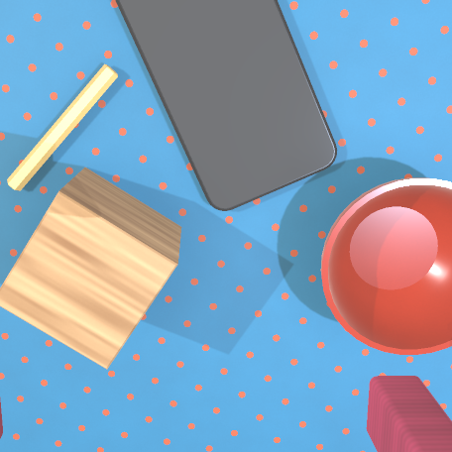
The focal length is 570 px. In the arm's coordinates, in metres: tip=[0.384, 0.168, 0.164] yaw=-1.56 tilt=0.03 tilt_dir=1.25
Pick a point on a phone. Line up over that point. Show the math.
Phone: at (218, 54)
Going straight down, the gripper lands at: (192, 199)
Error right in the image ≈ 0.014 m
Error up in the image ≈ 0.075 m
Image right, in the arm's axes = (cos(yaw), sin(yaw)) = (cos(-1.56), sin(-1.56)) = (0.011, -1.000)
Image up, in the arm's axes = (-sin(yaw), cos(yaw)) = (1.000, 0.011)
Move = error right × image right + error up × image up = 0.014 × (0.011, -1.000) + 0.075 × (1.000, 0.011) = (0.075, -0.013) m
Goal = tip + move = (0.384, 0.168) + (0.075, -0.013) = (0.459, 0.155) m
Length of the move = √(0.075² + (-0.013)²) = 0.076 m
Lined up before moving (within 0.02 m)? 0.076 ≥ 0.02, so no
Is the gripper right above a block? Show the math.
Block: at (92, 267)
Going straight down, the gripper lands at: (192, 199)
Error right in the image ≈ -0.043 m
Error up in the image ≈ -0.016 m
Image right, in the arm's axes = (cos(yaw), sin(yaw)) = (cos(-1.56), sin(-1.56)) = (0.011, -1.000)
Image up, in the arm's axes = (-sin(yaw), cos(yaw)) = (1.000, 0.011)
Move = error right × image right + error up × image up = -0.043 × (0.011, -1.000) + (-0.016) × (1.000, 0.011) = (-0.016, 0.043) m
Goal = tip + move = (0.384, 0.168) + (-0.016, 0.043) = (0.368, 0.211) m
Length of the move = √((-0.016)² + 0.043²) = 0.046 m
Lined up (within 0.02 m)? 0.046 ≥ 0.02, so no
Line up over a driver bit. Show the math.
Driver bit: at (62, 127)
Going straight down, the gripper lands at: (192, 199)
Error right in the image ≈ -0.066 m
Error up in the image ≈ 0.040 m
Image right, in the arm's axes = (cos(yaw), sin(yaw)) = (cos(-1.56), sin(-1.56)) = (0.011, -1.000)
Image up, in the arm's axes = (-sin(yaw), cos(yaw)) = (1.000, 0.011)
Move = error right × image right + error up × image up = -0.066 × (0.011, -1.000) + 0.040 × (1.000, 0.011) = (0.039, 0.066) m
Goal = tip + move = (0.384, 0.168) + (0.039, 0.066) = (0.423, 0.234) m
Length of the move = √(0.039² + 0.066²) = 0.077 m
Lined up before moving (within 0.02 m)? 0.077 ≥ 0.02, so no
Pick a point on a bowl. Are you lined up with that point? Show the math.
Bowl: at (415, 266)
Going straight down, the gripper lands at: (192, 199)
Error right in the image ≈ 0.119 m
Error up in the image ≈ -0.036 m
Image right, in the arm's axes = (cos(yaw), sin(yaw)) = (cos(-1.56), sin(-1.56)) = (0.011, -1.000)
Image up, in the arm's axes = (-sin(yaw), cos(yaw)) = (1.000, 0.011)
Move = error right × image right + error up × image up = 0.119 × (0.011, -1.000) + (-0.036) × (1.000, 0.011) = (-0.035, -0.119) m
Goal = tip + move = (0.384, 0.168) + (-0.035, -0.119) = (0.349, 0.049) m
Length of the move = √((-0.035)² + (-0.119)²) = 0.124 m
Lined up (within 0.02 m)? 0.124 ≥ 0.02, so no
